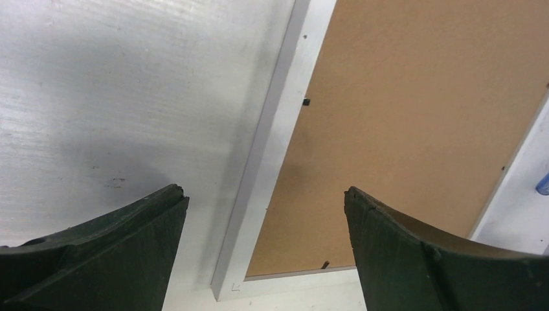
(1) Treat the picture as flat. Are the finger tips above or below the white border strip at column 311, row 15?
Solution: below
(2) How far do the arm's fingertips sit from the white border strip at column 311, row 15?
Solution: 3.9in
